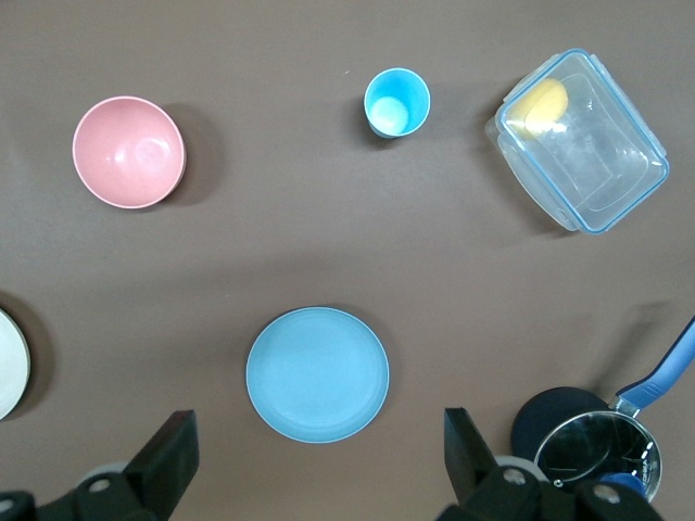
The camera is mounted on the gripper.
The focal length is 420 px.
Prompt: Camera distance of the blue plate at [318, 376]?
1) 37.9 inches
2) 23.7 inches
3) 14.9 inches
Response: 2

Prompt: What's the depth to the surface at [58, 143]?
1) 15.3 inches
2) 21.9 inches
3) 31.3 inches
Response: 2

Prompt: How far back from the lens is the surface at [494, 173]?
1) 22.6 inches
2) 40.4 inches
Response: 1

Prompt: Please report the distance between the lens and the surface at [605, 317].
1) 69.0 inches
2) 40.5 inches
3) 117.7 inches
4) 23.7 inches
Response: 4

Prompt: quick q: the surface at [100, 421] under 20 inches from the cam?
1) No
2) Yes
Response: 1

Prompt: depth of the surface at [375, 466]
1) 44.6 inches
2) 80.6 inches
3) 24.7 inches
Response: 3

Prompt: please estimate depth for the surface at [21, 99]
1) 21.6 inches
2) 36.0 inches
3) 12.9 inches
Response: 1

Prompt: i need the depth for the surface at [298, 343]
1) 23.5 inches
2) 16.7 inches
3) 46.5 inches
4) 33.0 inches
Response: 1

